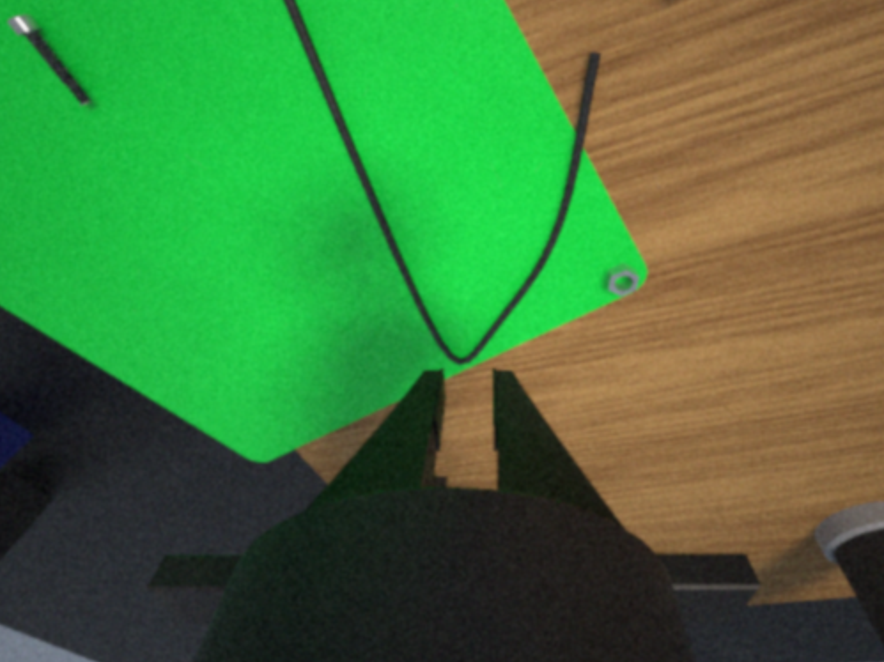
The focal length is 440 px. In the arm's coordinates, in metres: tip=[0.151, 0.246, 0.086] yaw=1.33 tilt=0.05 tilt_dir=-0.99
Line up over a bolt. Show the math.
Bolt: at (46, 53)
Going straight down, the gripper lands at: (487, 195)
Error right in the image ≈ -0.196 m
Error up in the image ≈ 0.067 m
Image right, in the arm's axes = (cos(yaw), sin(yaw)) = (cos(1.33), sin(1.33)) = (0.238, 0.971)
Image up, in the arm's axes = (-sin(yaw), cos(yaw)) = (-0.971, 0.238)
Move = error right × image right + error up × image up = -0.196 × (0.238, 0.971) + 0.067 × (-0.971, 0.238) = (-0.112, -0.174) m
Goal = tip + move = (0.151, 0.246) + (-0.112, -0.174) = (0.039, 0.072) m
Length of the move = √((-0.112)² + (-0.174)²) = 0.207 m
Already lined up (within 0.02 m)? 0.207 ≥ 0.02, so no
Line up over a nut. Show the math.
Nut: at (624, 285)
Going straight down, the gripper lands at: (487, 195)
Error right in the image ≈ 0.082 m
Error up in the image ≈ -0.055 m
Image right, in the arm's axes = (cos(yaw), sin(yaw)) = (cos(1.33), sin(1.33)) = (0.238, 0.971)
Image up, in the arm's axes = (-sin(yaw), cos(yaw)) = (-0.971, 0.238)
Move = error right × image right + error up × image up = 0.082 × (0.238, 0.971) + (-0.055) × (-0.971, 0.238) = (0.073, 0.067) m
Goal = tip + move = (0.151, 0.246) + (0.073, 0.067) = (0.224, 0.313) m
Length of the move = √(0.073² + 0.067²) = 0.099 m
Already lined up (within 0.02 m)? 0.099 ≥ 0.02, so no
